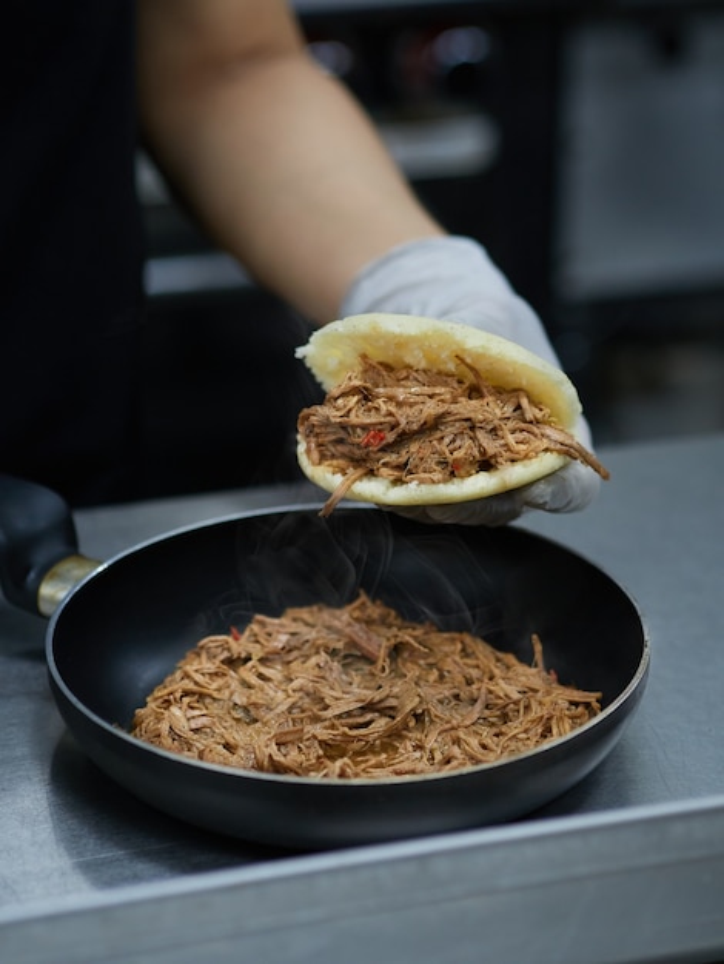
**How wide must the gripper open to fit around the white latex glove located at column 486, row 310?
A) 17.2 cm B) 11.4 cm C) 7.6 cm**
B

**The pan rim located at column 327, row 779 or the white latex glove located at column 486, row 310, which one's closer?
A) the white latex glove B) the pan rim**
B

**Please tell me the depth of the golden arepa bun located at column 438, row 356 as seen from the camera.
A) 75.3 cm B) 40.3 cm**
A

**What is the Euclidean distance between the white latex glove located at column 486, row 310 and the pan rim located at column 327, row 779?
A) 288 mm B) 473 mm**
A

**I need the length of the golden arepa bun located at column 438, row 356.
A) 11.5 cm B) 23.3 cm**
A

